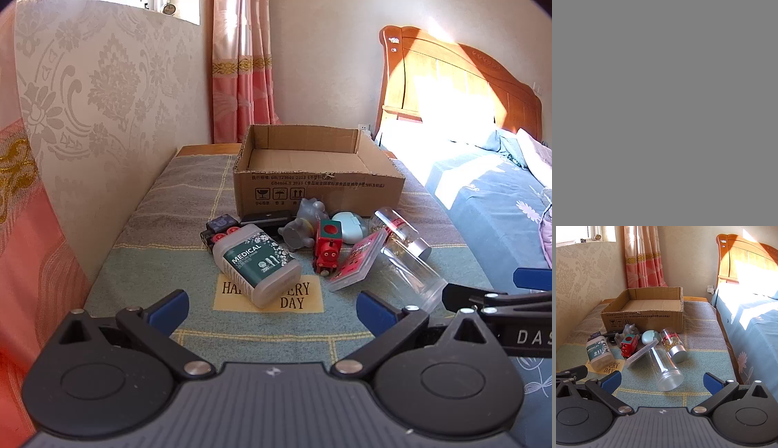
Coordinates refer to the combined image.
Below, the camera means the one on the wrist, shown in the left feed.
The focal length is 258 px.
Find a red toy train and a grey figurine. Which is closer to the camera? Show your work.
Red toy train: at (328, 248), depth ≈ 27.8 cm
Grey figurine: at (303, 224), depth ≈ 31.3 cm
Comparison: 27.8 < 31.3
Closer to the camera: red toy train
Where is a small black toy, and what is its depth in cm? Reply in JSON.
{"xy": [219, 228], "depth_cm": 32.4}
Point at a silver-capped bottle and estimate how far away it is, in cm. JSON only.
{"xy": [400, 228], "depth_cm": 30.7}
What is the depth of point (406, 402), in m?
0.042
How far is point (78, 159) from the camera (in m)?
0.240
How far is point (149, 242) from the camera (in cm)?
34.0
